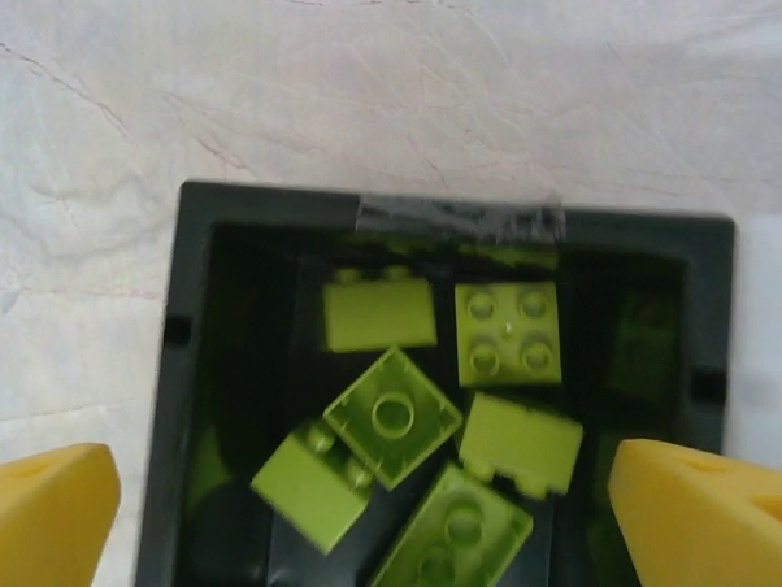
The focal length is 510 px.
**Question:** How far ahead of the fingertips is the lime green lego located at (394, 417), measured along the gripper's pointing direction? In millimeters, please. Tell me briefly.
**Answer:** Approximately 58 mm.

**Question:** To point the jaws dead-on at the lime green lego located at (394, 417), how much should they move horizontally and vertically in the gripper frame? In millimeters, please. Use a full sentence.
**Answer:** It's 11 mm to the right and 39 mm down in the gripper's frame.

